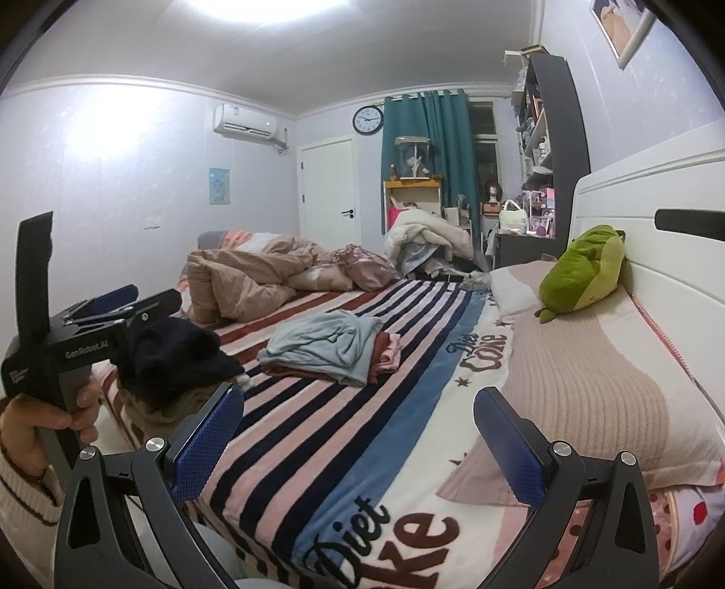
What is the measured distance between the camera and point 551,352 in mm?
471

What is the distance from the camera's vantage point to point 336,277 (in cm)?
133.0

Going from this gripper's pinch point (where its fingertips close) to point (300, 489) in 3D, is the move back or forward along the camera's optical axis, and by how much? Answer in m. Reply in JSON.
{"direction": "forward", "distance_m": 0.185}

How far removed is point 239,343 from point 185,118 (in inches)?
108.17

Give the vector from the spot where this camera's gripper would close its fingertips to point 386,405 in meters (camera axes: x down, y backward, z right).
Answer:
(0.148, -0.377, 0.055)

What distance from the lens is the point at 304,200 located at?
12.131ft

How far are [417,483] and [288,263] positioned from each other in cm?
105.8

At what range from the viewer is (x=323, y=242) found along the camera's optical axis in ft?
12.268

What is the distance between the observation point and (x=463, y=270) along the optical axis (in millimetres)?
2059

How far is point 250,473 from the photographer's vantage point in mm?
335

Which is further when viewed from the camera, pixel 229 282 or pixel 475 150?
pixel 475 150

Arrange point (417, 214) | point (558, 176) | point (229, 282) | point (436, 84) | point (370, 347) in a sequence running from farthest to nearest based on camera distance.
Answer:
point (436, 84) > point (417, 214) > point (558, 176) > point (229, 282) > point (370, 347)

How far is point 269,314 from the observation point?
3.452ft

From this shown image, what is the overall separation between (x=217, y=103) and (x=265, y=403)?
10.925ft

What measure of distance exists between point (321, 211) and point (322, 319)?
324.2cm

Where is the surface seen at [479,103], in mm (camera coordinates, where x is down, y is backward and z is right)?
(-2396, -2382, 1437)

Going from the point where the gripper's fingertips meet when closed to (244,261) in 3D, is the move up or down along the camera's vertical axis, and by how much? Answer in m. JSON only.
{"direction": "up", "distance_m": 0.217}

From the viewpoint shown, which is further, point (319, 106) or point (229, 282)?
point (319, 106)

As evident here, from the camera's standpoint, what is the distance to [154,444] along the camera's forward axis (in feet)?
0.227

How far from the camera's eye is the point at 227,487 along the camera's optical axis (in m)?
0.312

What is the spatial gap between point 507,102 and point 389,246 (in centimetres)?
241.8

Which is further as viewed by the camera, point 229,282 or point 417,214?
point 417,214

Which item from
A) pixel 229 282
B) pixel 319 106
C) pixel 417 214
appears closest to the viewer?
pixel 229 282

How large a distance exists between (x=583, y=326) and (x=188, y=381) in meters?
0.871

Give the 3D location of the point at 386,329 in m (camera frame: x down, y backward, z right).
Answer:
(0.069, -0.898, 0.097)

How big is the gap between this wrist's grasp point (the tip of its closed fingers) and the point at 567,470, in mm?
98

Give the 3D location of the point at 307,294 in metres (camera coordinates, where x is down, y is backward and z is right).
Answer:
(-0.065, -1.324, -0.235)
